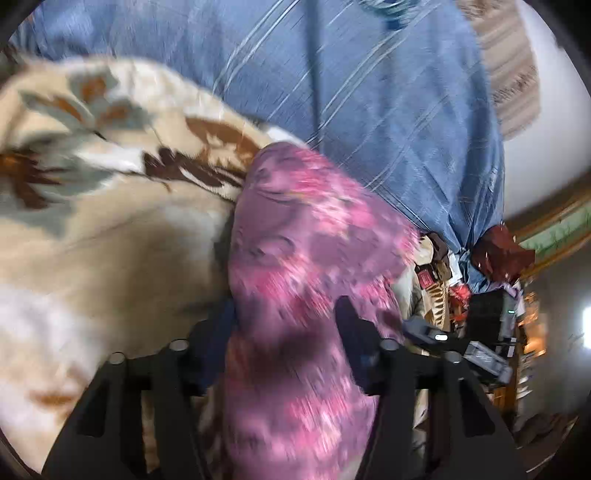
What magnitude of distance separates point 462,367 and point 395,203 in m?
0.38

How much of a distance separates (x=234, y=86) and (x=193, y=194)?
140 millimetres

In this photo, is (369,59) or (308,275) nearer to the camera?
(308,275)

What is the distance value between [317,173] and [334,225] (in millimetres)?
36

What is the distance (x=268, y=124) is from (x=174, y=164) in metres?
0.14

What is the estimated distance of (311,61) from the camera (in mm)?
204

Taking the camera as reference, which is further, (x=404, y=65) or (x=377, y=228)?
(x=404, y=65)

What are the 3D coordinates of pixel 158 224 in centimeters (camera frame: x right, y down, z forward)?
(-9.3, -1.1, 13.5)

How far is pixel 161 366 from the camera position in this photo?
2.38 inches

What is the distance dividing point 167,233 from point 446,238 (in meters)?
0.68

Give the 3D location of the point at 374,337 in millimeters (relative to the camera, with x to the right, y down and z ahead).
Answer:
(34, 41, 86)

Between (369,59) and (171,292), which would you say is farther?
(369,59)

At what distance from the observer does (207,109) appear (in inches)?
7.55

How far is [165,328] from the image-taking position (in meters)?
0.12

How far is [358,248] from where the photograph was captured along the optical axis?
164 mm

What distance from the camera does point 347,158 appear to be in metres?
0.31

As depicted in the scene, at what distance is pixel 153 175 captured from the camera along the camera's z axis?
140mm

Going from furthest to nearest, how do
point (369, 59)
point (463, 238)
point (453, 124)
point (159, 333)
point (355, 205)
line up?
point (463, 238) > point (453, 124) > point (369, 59) > point (355, 205) > point (159, 333)

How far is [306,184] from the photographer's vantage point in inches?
5.45

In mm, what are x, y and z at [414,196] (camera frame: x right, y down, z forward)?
(237, -86, 407)

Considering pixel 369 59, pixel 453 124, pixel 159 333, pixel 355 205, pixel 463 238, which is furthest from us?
pixel 463 238

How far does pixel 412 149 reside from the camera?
33.6 centimetres

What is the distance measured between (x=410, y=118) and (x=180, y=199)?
0.34 meters
